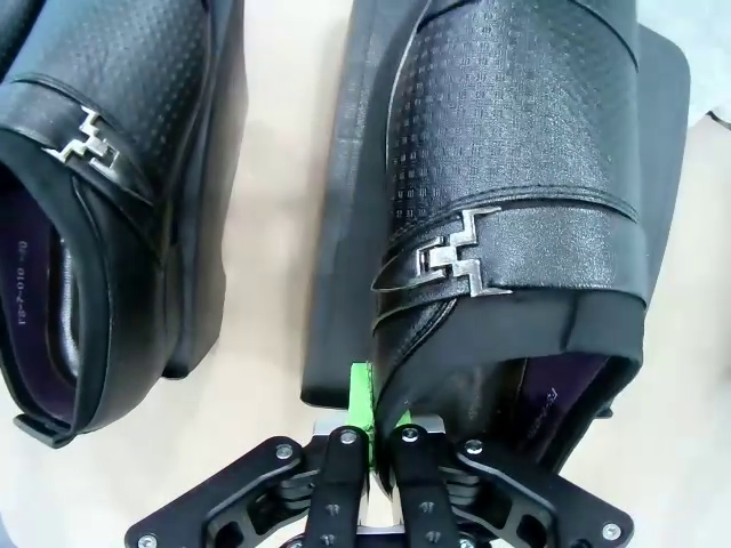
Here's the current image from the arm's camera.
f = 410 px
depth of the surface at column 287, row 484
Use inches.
4 inches
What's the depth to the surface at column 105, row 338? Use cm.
13 centimeters
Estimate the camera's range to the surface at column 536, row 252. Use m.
0.09 meters
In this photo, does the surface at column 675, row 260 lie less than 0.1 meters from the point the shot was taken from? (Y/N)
N
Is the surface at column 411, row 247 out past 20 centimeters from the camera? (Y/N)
N
